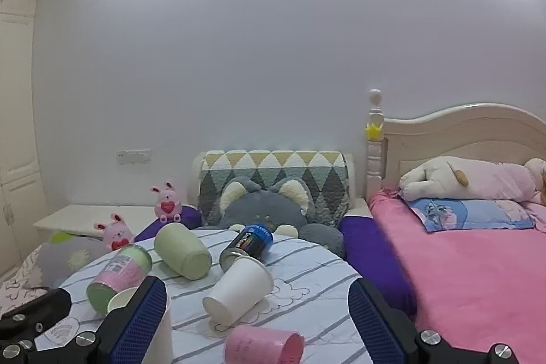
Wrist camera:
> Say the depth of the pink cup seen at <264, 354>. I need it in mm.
about 248 millimeters
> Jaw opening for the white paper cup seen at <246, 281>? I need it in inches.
about 2.3 inches
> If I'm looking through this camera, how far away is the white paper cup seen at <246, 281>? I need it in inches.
about 14.6 inches
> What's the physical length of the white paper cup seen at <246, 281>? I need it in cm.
about 10.0 centimeters
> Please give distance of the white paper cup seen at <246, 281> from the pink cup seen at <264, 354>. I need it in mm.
about 131 millimeters
